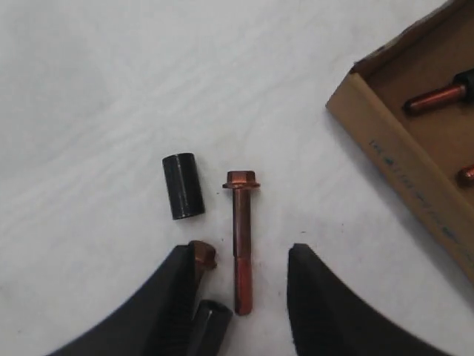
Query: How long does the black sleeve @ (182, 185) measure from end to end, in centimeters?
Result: 3.4cm.
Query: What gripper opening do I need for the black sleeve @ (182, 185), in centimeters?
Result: 1.7cm.
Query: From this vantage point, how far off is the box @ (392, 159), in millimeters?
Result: 171mm.
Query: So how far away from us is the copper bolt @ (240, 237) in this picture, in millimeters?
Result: 193mm.
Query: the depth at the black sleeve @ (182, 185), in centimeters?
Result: 19.1cm.
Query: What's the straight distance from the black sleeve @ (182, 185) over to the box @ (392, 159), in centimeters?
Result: 10.5cm.
